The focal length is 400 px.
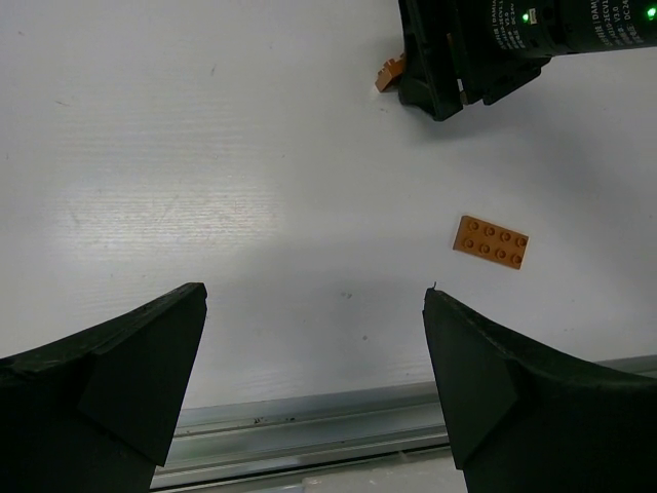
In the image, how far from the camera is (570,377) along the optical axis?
0.221ft

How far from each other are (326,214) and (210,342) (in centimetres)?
14.1

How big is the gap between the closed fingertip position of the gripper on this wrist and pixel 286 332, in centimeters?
19.4

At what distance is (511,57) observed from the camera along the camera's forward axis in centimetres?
23.3

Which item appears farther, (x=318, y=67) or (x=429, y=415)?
(x=429, y=415)

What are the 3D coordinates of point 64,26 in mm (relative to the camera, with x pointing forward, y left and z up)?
(303, 201, 170)

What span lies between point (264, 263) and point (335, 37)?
0.198m

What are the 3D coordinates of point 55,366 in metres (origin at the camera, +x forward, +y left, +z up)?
(0.072, 0.049, -0.021)

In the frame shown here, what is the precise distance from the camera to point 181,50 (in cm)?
31.6

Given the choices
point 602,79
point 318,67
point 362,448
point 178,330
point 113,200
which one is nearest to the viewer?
point 178,330

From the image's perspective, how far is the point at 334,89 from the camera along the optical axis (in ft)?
1.105

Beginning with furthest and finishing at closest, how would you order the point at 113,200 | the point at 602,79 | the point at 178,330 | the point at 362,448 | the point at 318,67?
the point at 602,79, the point at 362,448, the point at 318,67, the point at 113,200, the point at 178,330

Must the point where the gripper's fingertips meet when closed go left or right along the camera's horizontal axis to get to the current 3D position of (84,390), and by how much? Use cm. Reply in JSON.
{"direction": "left", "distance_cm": 4.1}

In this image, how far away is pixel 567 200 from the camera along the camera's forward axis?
0.375 meters

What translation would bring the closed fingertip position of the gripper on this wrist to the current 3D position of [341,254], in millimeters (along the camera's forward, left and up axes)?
(191, -17, 13)

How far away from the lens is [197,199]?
12.61 inches

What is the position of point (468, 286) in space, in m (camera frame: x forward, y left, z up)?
(0.360, -0.125, -0.032)

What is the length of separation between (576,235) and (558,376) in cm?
36.7

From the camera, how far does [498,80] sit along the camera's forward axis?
0.835ft

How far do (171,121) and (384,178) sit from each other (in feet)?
0.585

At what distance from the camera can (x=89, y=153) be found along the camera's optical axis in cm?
30.7

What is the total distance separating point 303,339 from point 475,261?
0.168 metres

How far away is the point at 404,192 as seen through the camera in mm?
349

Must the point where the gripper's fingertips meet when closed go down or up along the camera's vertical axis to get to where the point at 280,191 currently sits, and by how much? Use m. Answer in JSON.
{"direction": "up", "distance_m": 0.065}

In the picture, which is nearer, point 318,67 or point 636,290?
point 318,67

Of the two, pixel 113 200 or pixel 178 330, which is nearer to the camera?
pixel 178 330

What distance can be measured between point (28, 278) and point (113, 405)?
28.1 cm
